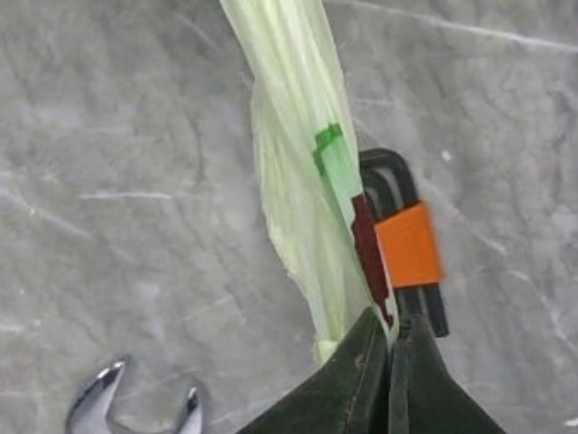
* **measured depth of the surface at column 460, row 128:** 28.3 centimetres
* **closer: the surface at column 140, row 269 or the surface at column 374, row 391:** The surface at column 374, row 391
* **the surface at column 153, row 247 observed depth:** 28.1 centimetres
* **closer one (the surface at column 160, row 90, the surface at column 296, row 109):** The surface at column 296, row 109
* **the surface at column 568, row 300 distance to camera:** 29.7 centimetres
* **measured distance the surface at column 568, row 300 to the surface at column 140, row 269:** 17.0 centimetres
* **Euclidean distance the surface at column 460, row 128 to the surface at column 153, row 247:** 12.2 centimetres
